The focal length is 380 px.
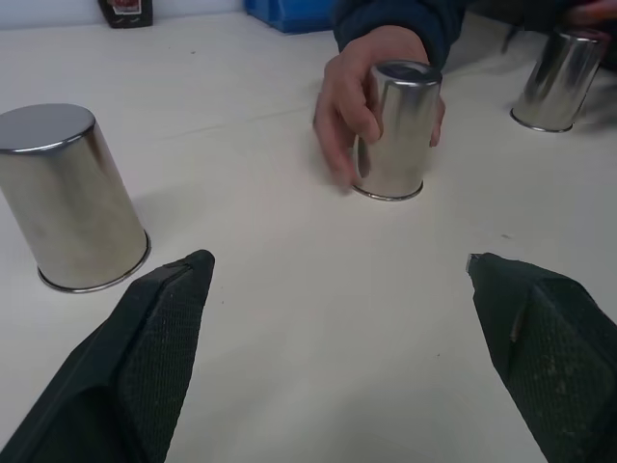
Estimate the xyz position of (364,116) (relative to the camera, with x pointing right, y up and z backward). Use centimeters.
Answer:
(3.6, 7.5, -24.2)

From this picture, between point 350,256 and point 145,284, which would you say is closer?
point 145,284

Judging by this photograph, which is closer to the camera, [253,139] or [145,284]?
[145,284]

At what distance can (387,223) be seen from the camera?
253 mm

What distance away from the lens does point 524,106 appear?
36.9cm

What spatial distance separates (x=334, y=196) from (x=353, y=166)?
0.025 metres

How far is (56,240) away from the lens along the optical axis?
181 mm

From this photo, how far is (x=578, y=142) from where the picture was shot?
35.7cm

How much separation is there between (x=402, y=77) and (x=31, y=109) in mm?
200

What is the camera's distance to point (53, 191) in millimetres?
167

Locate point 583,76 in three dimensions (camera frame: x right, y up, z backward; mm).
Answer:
(242, 138, -331)

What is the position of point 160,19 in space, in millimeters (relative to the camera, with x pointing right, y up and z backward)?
(-233, 336, -591)

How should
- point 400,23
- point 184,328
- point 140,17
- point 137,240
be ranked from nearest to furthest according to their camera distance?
point 184,328, point 137,240, point 400,23, point 140,17

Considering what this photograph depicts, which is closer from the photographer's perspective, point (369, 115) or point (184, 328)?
point (184, 328)

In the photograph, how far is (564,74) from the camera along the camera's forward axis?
0.333 metres

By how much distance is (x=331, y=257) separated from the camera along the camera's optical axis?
0.741 ft

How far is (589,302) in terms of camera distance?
0.223 ft

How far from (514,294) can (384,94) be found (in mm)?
186

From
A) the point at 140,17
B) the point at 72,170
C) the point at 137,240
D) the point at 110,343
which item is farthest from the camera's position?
the point at 140,17

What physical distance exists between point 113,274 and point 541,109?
1.266 feet

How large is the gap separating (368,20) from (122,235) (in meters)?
0.253

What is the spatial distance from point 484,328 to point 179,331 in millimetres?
71

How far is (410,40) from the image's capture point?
28.1 centimetres
